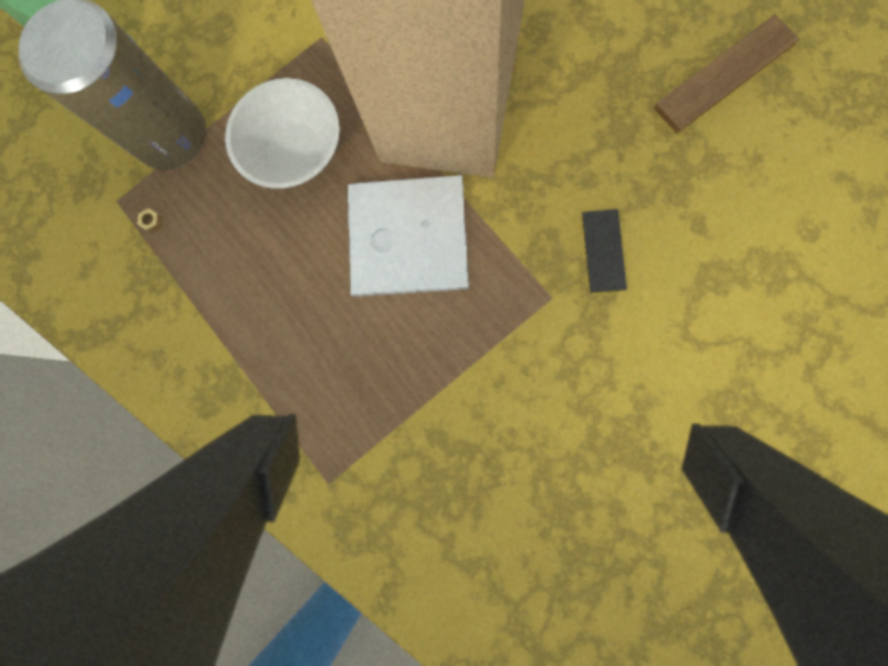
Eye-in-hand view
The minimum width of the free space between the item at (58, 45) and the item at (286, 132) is 0.036 m.
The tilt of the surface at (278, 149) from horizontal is 0°.
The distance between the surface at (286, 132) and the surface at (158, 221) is 0.129 m.
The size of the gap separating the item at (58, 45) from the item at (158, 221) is 0.035 m.
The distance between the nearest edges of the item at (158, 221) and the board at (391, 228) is 0.160 m.
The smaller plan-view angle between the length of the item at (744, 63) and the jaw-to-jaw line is 38°.
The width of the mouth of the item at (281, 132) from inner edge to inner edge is 0.082 m.
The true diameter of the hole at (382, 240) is 0.020 m.
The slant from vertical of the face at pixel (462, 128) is 0°.
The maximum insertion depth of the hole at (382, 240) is 0.003 m.
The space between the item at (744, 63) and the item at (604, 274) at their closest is 0.079 m.
